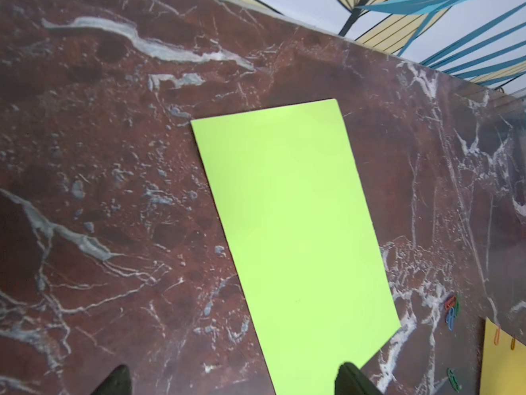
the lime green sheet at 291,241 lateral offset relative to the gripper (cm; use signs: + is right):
+4.3
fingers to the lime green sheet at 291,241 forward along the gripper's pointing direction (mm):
113
